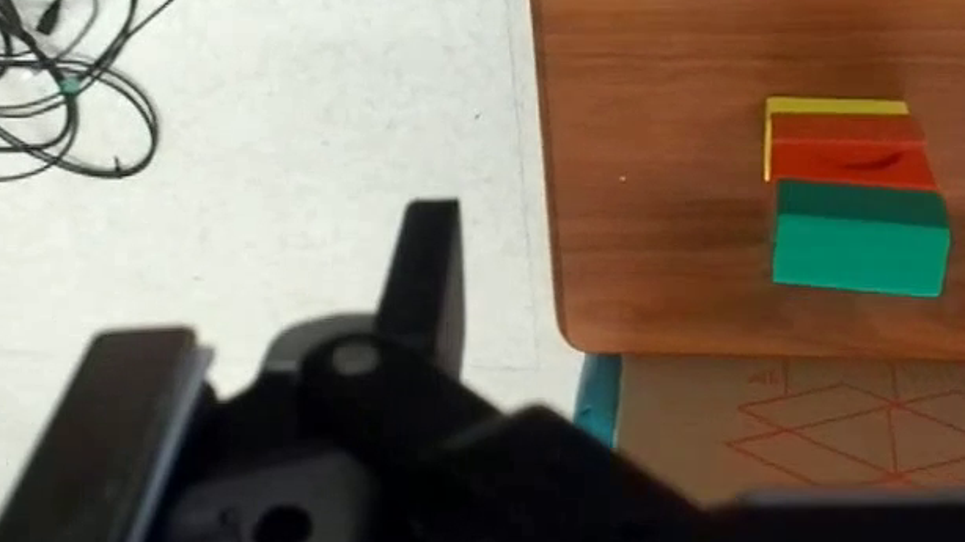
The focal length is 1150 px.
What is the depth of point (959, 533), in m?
0.09
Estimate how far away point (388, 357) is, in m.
0.11
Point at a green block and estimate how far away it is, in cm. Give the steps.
Position in the image: (860, 236)
Edges: (774, 230), (948, 246)
Size in the image = sqrt((948 - 774)^2 + (246 - 230)^2) = 175 px
Physical size ≈ 6.4 cm
Depth = focal length * physical size / size in the image = 1150 * 6.4 / 175 = 42.1 cm
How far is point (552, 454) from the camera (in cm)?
9.2
